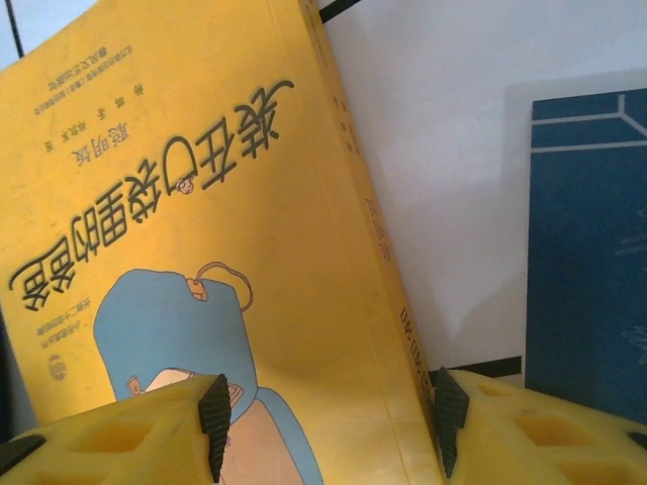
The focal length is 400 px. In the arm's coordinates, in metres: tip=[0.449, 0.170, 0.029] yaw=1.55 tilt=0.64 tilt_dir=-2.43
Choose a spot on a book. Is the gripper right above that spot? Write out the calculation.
Book: pixel (194, 229)
Going straight down, the gripper lands at: (336, 390)
Offset right in the image ≈ -0.041 m
Offset up in the image ≈ 0.040 m
Image right, in the arm's axes = (cos(yaw), sin(yaw)) = (cos(1.55), sin(1.55)) = (0.021, 1.000)
Image up, in the arm's axes = (-sin(yaw), cos(yaw)) = (-1.000, 0.021)
Move = offset right × image right + offset up × image up = -0.041 × (0.021, 1.000) + 0.040 × (-1.000, 0.021) = (-0.041, -0.040) m
Target = tip + move = (0.449, 0.170) + (-0.041, -0.040) = (0.408, 0.130) m
Distance to move = √((-0.041)² + (-0.040)²) = 0.057 m
Lined up (within 0.02 m)? 0.057 ≥ 0.02, so no
